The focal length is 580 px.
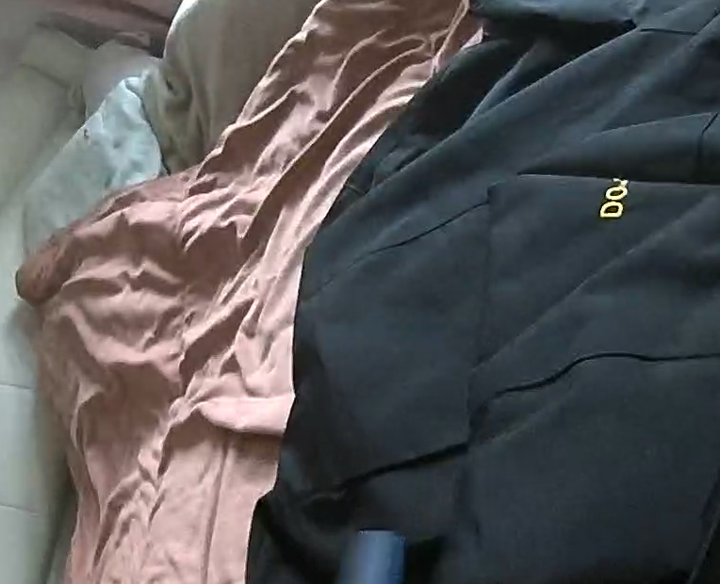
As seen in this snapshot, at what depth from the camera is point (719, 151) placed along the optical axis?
0.422 ft

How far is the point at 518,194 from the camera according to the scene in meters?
0.164

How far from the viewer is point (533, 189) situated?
0.528 feet

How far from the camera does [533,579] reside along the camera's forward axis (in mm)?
96

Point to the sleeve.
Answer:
[633,350]

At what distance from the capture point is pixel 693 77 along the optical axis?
5.93 inches
